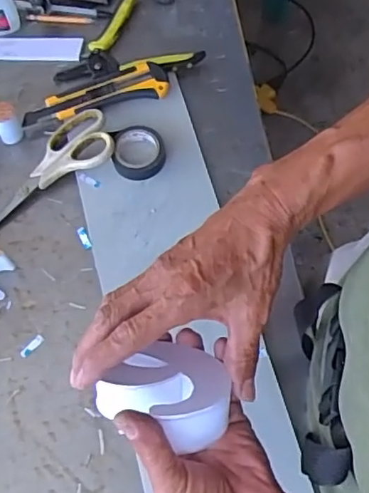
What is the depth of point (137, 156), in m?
0.605
